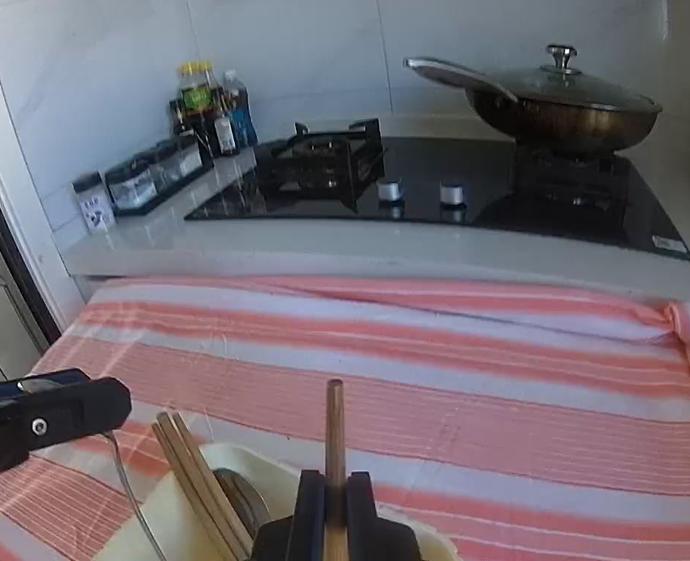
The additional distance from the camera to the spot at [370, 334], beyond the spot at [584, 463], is 16 cm.
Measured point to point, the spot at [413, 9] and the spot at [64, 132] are 73 cm apart.
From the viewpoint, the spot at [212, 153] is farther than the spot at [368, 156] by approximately 22 cm.
